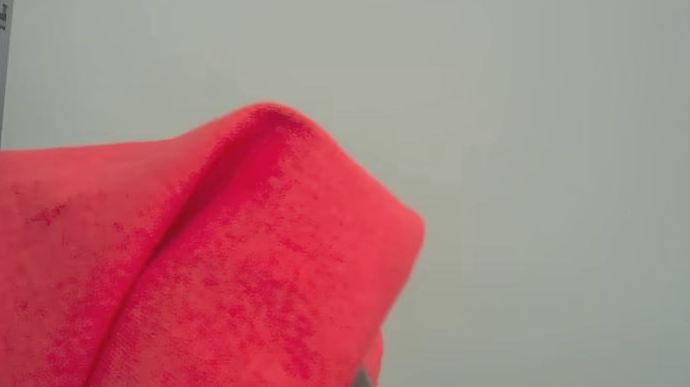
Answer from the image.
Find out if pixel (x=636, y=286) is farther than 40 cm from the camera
Yes.
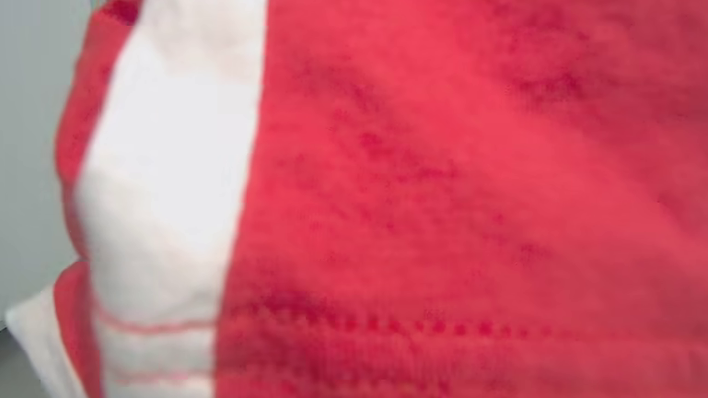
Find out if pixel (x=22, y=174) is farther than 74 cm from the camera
No.
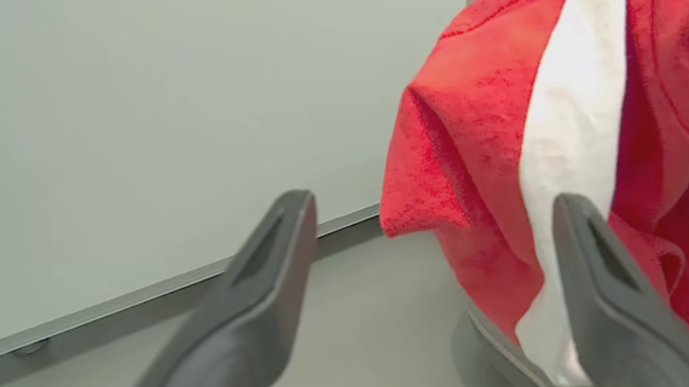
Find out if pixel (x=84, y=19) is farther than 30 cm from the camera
Yes.
